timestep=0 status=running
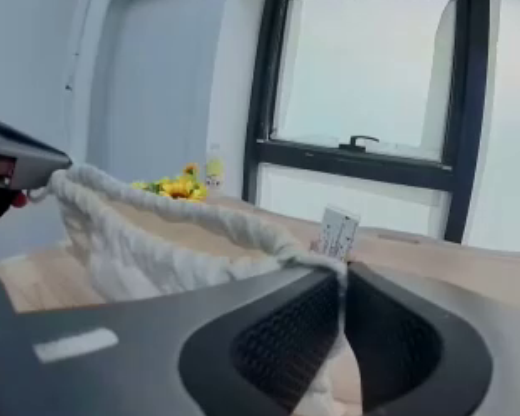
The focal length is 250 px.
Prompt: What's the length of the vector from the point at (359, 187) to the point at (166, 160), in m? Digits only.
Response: 0.809

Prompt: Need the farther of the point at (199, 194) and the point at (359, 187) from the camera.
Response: point at (359, 187)

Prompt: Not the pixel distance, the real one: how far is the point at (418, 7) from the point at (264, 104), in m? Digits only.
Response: 0.800

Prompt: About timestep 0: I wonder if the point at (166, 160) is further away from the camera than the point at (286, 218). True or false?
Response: True.

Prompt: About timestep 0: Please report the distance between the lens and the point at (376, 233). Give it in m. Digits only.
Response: 0.708

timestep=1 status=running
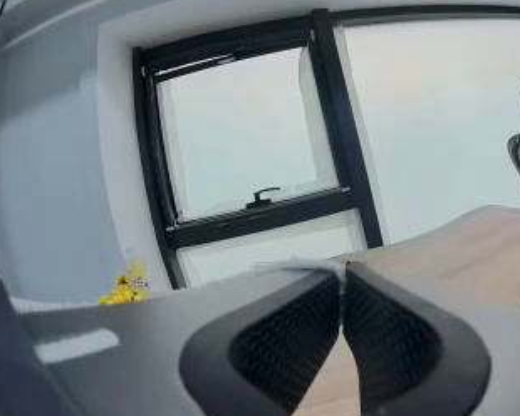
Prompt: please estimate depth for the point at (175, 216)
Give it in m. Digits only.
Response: 1.236

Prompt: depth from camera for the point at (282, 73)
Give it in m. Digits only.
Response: 1.068

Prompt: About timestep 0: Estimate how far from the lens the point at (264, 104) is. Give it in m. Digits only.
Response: 1.083

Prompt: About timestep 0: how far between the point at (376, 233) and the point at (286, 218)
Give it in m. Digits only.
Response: 0.281

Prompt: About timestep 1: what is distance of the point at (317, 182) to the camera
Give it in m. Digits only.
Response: 1.150

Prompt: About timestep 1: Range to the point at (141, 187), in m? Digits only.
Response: 1.142

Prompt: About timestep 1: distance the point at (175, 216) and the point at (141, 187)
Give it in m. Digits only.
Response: 0.201

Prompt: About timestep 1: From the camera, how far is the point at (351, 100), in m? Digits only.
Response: 0.987

